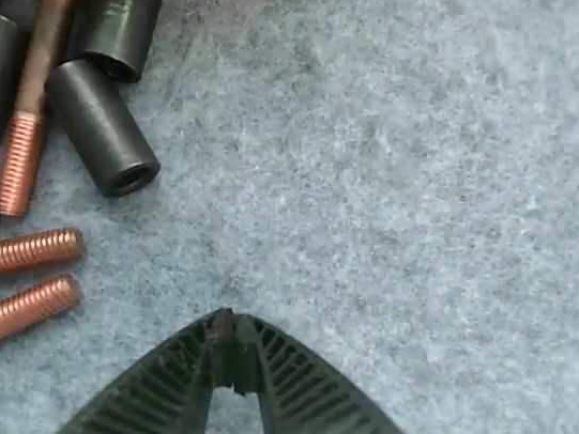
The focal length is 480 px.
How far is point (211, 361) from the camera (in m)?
0.112
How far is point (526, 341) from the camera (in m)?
0.136
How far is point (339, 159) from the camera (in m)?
0.142
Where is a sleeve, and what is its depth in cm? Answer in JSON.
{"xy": [103, 125], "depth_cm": 13.3}
